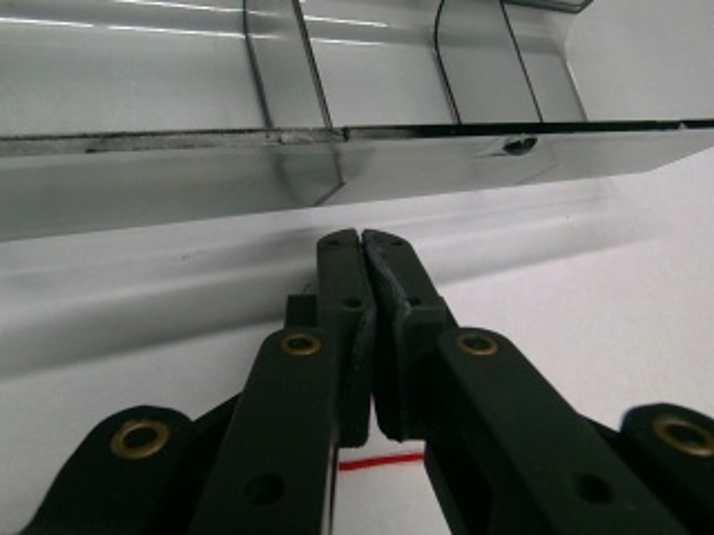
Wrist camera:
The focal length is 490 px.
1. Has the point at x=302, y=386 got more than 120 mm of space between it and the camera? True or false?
false
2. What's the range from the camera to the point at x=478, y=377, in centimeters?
6.5 cm
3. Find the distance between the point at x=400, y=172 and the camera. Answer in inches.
3.5 in
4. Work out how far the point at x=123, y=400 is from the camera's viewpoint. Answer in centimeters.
8.6 cm
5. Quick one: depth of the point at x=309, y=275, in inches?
4.3 in
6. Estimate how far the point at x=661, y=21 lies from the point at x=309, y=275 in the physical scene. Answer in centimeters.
12.9 cm
